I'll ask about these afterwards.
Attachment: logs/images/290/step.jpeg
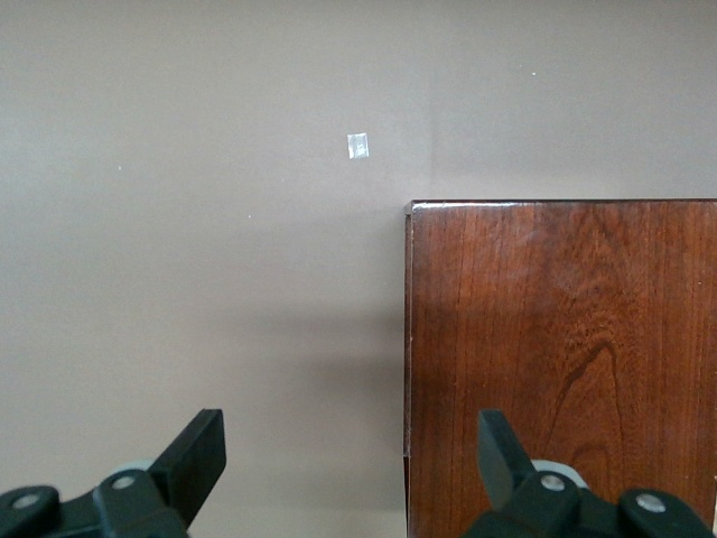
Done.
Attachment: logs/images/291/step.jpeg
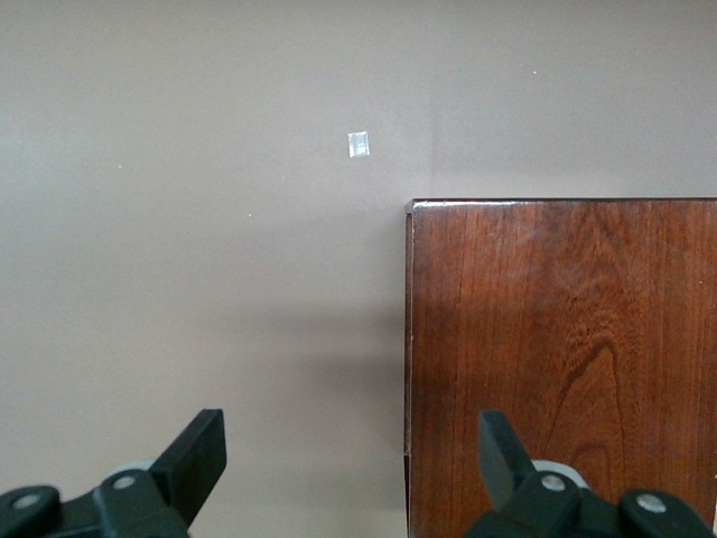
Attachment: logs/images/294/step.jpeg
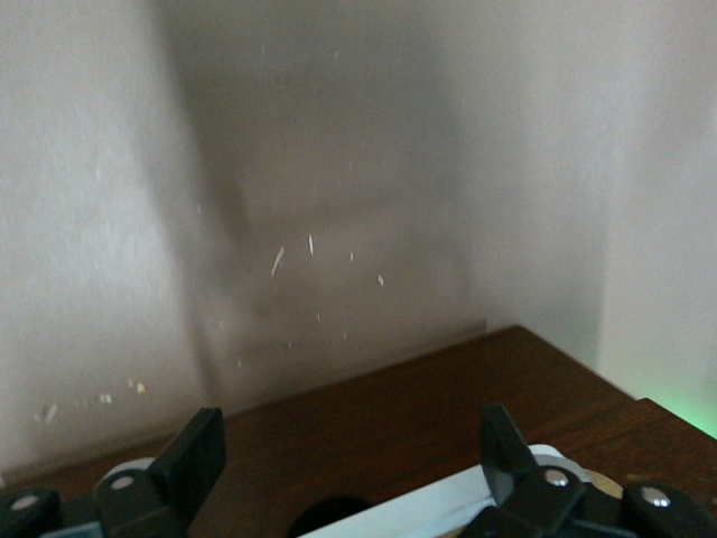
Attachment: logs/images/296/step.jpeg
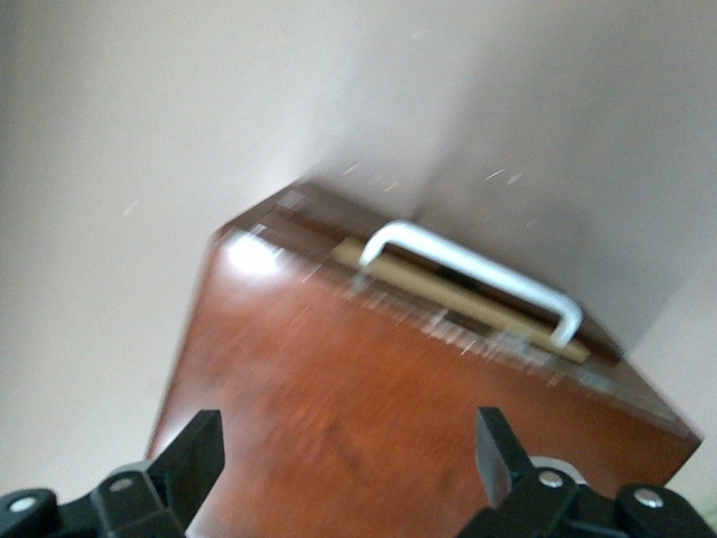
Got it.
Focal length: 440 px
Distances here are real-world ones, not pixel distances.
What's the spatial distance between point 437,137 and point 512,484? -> About 37.1 cm.
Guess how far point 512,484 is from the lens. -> About 11.1 cm.
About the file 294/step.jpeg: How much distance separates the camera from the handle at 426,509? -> About 16.6 cm.
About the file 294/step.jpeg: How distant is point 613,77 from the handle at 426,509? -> About 28.2 cm.
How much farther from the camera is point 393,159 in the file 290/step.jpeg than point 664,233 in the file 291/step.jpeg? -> 20.8 cm.
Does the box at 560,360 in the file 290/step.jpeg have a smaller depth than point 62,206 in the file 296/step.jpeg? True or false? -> True.
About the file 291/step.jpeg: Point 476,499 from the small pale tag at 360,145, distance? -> About 40.7 cm.
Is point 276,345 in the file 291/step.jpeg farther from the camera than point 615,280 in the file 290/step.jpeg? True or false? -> True.
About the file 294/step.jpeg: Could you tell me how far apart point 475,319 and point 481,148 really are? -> About 11.6 cm.
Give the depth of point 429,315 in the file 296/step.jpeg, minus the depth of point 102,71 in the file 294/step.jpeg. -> 8.2 cm.
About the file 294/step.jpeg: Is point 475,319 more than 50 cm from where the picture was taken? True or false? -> False.
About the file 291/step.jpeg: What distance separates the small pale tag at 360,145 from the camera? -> About 54.2 cm.
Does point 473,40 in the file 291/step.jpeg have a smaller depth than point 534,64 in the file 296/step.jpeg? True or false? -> False.
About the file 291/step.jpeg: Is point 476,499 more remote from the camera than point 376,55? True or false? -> False.
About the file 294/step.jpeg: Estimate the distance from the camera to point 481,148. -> About 26.6 cm.
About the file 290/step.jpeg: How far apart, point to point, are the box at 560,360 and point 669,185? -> About 32.9 cm.
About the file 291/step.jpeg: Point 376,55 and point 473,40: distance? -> About 11.7 cm.
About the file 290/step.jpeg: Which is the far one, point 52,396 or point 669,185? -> Point 52,396.
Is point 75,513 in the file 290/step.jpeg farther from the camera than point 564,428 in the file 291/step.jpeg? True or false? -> False.
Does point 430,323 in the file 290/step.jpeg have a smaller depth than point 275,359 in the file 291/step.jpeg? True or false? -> True.
